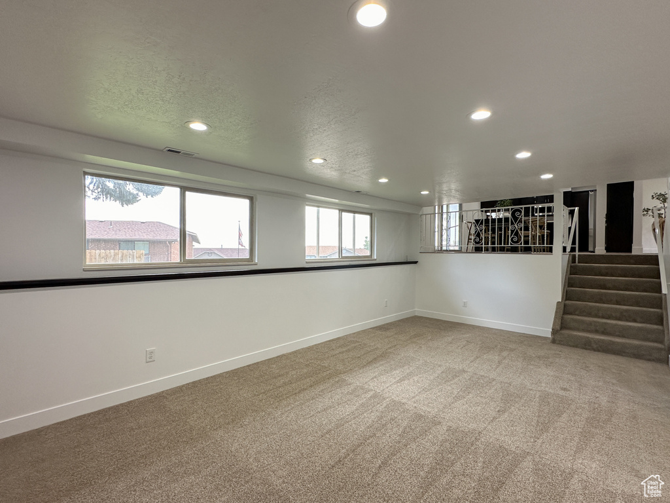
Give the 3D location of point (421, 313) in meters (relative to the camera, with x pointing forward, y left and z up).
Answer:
(6.56, -1.73, -1.23)

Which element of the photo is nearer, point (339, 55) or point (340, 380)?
point (339, 55)

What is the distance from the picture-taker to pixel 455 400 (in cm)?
291

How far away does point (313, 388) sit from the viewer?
3.15m

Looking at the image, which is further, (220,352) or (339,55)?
(220,352)

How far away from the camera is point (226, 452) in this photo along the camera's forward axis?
215cm

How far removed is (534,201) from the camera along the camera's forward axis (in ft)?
30.1

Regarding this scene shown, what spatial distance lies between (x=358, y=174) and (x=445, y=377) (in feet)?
7.84

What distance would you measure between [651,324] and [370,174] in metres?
4.28

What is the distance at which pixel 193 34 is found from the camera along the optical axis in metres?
1.33

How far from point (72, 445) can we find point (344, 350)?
2.81m

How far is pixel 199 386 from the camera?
321 cm

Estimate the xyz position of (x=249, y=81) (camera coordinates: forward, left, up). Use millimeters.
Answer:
(1705, 443, 880)

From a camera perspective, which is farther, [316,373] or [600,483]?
[316,373]

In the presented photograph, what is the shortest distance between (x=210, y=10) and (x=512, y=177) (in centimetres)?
380

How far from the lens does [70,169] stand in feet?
9.00

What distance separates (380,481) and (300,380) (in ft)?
5.19

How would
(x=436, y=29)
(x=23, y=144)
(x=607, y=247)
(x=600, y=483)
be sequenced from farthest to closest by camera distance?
(x=607, y=247) > (x=23, y=144) > (x=600, y=483) > (x=436, y=29)

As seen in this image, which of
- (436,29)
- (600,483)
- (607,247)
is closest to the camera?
(436,29)

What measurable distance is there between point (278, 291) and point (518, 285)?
12.7ft

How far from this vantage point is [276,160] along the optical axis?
3207mm

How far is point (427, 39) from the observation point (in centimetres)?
135

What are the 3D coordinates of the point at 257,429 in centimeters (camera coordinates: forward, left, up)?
(242, 57, -131)
